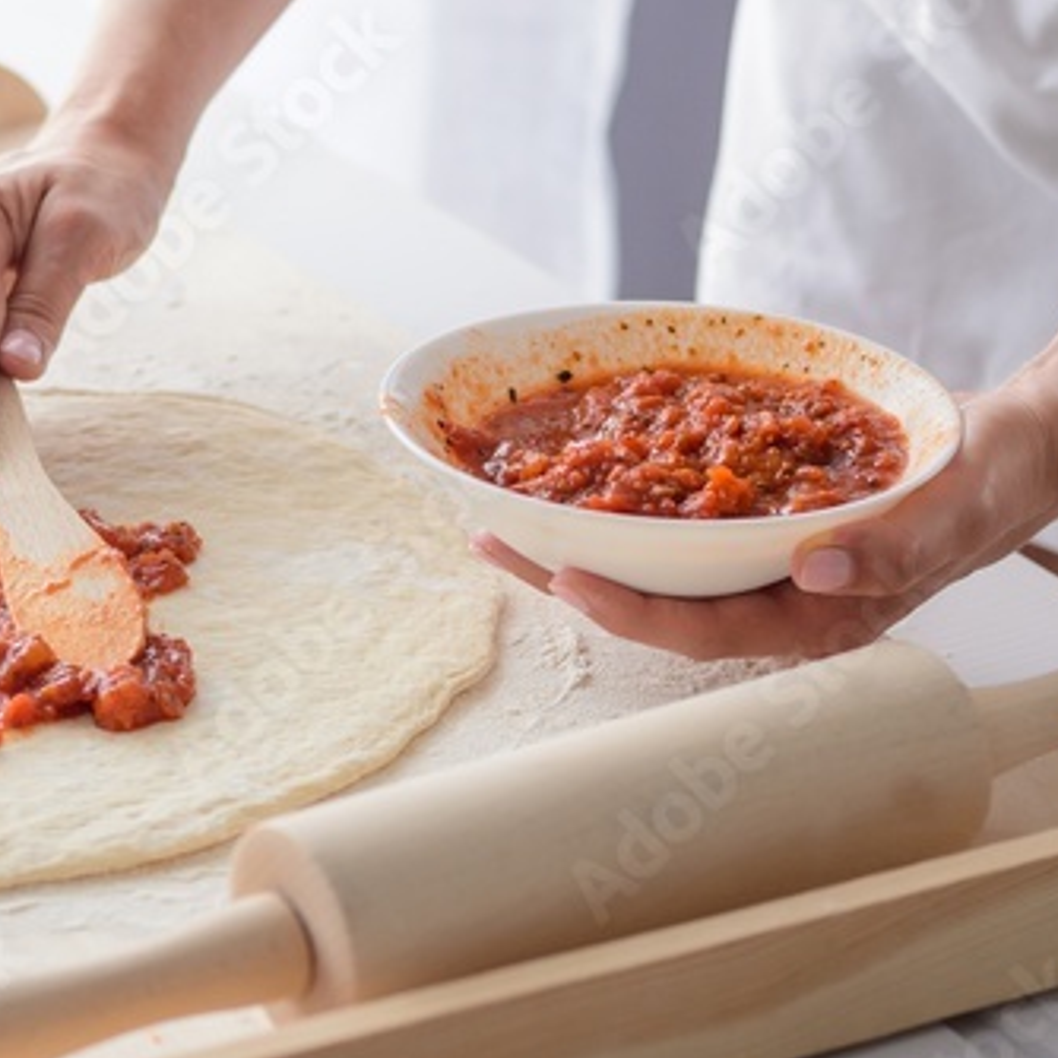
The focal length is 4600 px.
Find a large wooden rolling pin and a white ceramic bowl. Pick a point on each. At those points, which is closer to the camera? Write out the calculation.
Large wooden rolling pin: pixel (587, 844), depth ≈ 130.1 cm
White ceramic bowl: pixel (647, 346), depth ≈ 154.0 cm
Depths: 130.1 < 154.0
Closer: large wooden rolling pin
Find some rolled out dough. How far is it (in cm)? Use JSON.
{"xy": [55, 799], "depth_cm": 141.9}
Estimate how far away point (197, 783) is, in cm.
142.5
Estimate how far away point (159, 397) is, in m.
1.66
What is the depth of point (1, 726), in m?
1.45
